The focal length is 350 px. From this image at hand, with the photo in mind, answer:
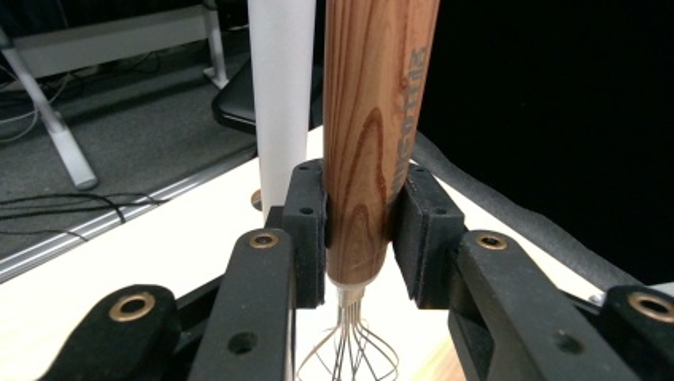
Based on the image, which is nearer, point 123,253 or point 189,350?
point 189,350

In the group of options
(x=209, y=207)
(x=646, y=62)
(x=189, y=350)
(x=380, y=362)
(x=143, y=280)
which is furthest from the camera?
(x=646, y=62)

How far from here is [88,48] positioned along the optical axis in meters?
1.34

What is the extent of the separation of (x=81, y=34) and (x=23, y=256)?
32.75 inches

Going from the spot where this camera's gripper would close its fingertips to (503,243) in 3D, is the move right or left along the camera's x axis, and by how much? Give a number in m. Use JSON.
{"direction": "right", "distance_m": 0.027}

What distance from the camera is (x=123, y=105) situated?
5.371ft

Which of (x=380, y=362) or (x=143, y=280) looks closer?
(x=380, y=362)

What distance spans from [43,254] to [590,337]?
1475 millimetres

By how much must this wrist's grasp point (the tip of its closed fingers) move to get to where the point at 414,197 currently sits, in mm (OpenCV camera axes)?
(10, -6, -25)

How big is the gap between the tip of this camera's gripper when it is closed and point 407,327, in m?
0.34

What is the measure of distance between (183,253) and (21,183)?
4.219ft

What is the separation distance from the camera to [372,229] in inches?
3.82

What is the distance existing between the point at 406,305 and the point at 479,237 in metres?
0.38

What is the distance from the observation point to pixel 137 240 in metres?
0.45

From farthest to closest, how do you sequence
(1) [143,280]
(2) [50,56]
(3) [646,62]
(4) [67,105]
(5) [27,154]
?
(4) [67,105] → (5) [27,154] → (2) [50,56] → (3) [646,62] → (1) [143,280]

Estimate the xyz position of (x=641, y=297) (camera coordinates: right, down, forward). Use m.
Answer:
(0.056, 0.020, 0.063)

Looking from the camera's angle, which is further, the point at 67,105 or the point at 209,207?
the point at 67,105

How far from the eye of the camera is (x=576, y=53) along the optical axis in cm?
69.6

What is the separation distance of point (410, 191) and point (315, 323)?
1.107ft

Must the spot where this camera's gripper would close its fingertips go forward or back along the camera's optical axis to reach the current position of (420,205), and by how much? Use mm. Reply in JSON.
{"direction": "back", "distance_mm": 29}

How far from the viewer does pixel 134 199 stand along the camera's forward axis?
1291 mm

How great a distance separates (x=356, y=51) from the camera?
2.91 inches

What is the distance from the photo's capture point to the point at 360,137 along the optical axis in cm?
8.3

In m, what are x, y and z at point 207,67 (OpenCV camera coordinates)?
(-0.730, -0.696, 1.938)

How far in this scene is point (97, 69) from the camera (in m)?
1.81

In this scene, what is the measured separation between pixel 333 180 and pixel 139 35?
1.70 metres

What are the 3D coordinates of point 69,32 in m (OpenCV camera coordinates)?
(-0.992, -0.587, 1.269)
